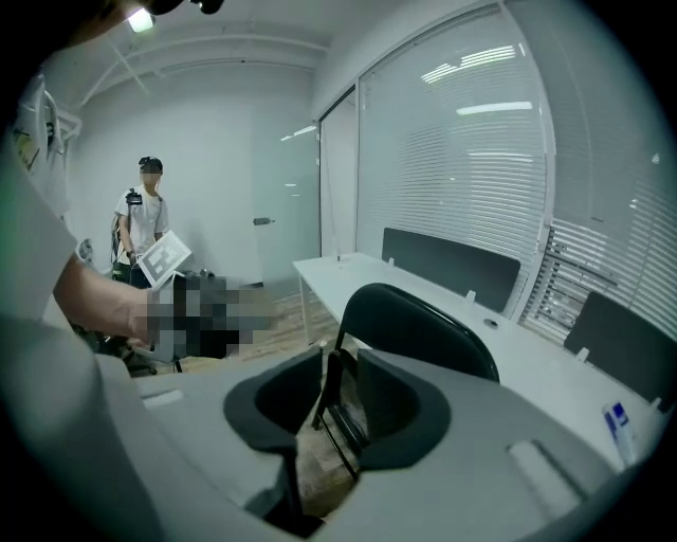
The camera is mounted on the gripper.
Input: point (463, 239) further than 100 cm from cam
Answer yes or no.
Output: No.
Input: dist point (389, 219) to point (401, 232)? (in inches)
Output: Looks like 5.9 in.
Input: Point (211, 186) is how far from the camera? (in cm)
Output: Point (211, 186) sits about 148.9 cm away.
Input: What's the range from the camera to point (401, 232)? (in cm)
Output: Around 91.3 cm.
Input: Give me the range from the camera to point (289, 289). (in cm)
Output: About 218.4 cm.
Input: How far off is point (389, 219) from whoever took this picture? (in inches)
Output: Estimated at 39.7 in.
